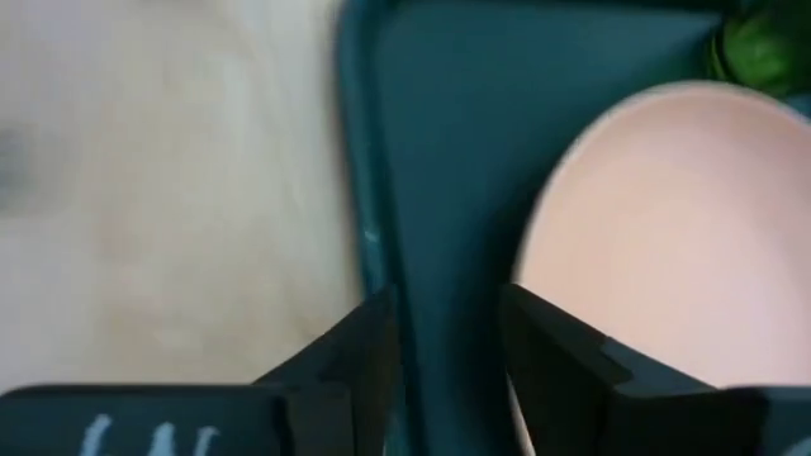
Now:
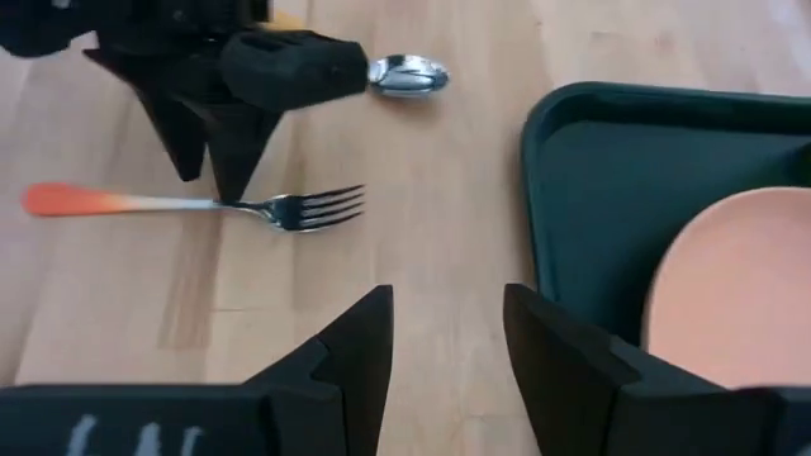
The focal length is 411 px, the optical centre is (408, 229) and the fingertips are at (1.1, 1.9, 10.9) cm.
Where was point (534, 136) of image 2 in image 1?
[356, 22]
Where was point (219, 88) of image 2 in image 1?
out of view
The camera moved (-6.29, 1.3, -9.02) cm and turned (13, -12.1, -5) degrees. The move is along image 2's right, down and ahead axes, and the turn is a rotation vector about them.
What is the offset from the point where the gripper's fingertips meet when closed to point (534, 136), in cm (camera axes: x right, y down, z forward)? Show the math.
In image 1: (356, 22)
Lens distortion: small
With the camera's turn undone = (356, 22) rotated by (-13, 12.1, 5) degrees = (457, 129)
Disparity in x = 457 - 534 = -77 px
Pixels from centre = 457 - 408 = 49 px
Depth = (focal length · move right - pixels from centre · move ahead) / disparity = (411 · (-6.29) - 49 · (-9.02)) / (-77) = (-2585.19 - (-441.98)) / (-77) = -2143.21 / (-77) = 27.8 cm
Right of the camera = (x - centre x) · depth / focal length = (534 - 408) · 27.8 / 411 = 8.5 cm
Down from the camera = (y - centre y) · depth / focal length = (136 - 229) · 27.8 / 411 = -6.3 cm
From the fingertips = (right, down, depth) - fingertips = (8.5, -6.3, 27.8) - (1.1, 1.9, 10.9) = (7.4, -8.2, 16.9) cm
If I closed now, would that point be between the fingertips? no
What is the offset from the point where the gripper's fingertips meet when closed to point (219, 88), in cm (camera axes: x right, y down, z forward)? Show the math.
In image 1: out of view, so can't triangulate
Depth by eye ≈ 18.9 cm
Right of the camera = (x - centre x) · depth / focal length = (219 - 408) · 18.9 / 411 = -8.7 cm
Down from the camera = (y - centre y) · depth / focal length = (88 - 229) · 18.9 / 411 = -6.5 cm
From the fingertips = (right, down, depth) - fingertips = (-8.7, -6.5, 18.9) - (1.1, 1.9, 10.9) = (-9.8, -8.4, 8.0) cm
If I closed now, would that point be between the fingertips? no
